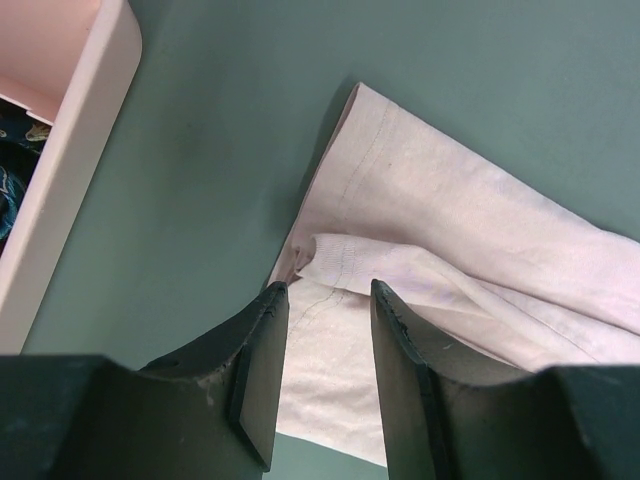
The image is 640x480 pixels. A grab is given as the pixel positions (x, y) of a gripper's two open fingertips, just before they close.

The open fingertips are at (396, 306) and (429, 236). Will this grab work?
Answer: Yes

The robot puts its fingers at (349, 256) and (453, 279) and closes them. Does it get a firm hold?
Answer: No

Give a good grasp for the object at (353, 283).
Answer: [[386, 322], [421, 211]]

